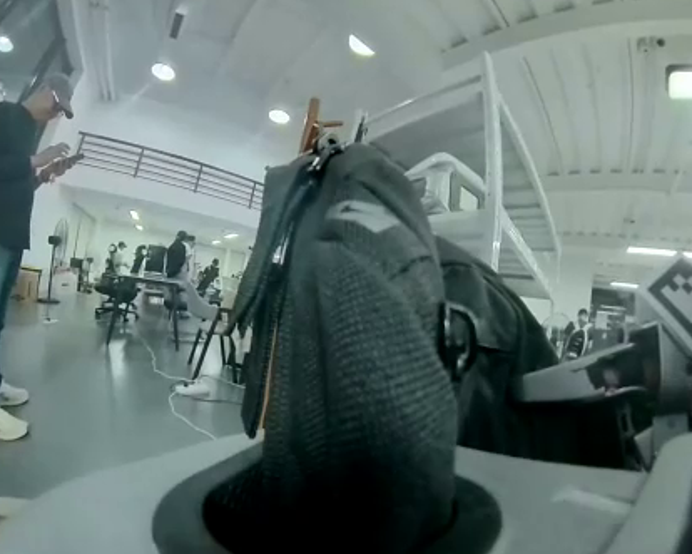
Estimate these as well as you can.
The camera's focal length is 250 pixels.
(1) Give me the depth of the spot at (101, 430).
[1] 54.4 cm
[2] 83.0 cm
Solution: [2] 83.0 cm
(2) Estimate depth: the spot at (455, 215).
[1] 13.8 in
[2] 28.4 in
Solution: [2] 28.4 in
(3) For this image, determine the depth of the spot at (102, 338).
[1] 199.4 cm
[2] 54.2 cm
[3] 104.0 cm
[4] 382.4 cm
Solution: [1] 199.4 cm
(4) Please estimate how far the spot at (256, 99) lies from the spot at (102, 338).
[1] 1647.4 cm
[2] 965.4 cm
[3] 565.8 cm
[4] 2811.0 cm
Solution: [3] 565.8 cm
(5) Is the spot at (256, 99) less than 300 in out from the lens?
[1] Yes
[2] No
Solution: [1] Yes
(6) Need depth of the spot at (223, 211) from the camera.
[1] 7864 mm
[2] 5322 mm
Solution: [2] 5322 mm
